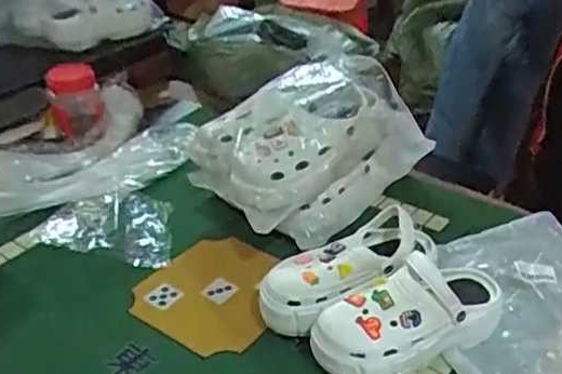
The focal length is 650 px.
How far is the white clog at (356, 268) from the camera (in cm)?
90.4
